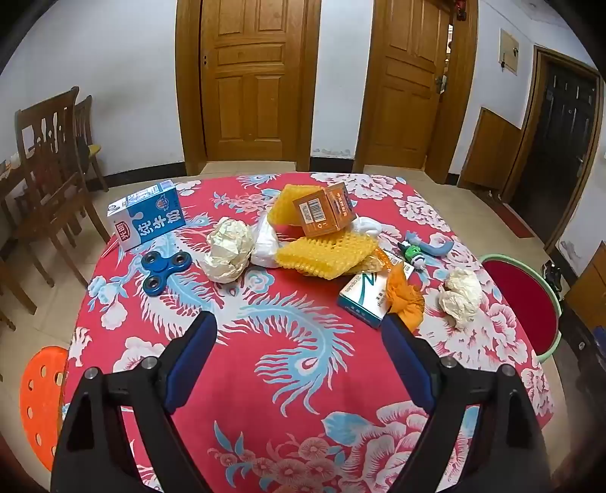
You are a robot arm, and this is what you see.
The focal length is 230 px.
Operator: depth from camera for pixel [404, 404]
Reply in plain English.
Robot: Pixel [404, 404] appears at a camera distance of 15.3cm.
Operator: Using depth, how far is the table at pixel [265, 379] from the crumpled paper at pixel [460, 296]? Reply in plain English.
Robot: distance from the table at pixel [265, 379] to the crumpled paper at pixel [460, 296] is roughly 20.9cm
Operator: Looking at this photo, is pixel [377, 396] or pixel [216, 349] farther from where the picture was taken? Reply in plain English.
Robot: As for pixel [377, 396] and pixel [216, 349], the farther away is pixel [216, 349].
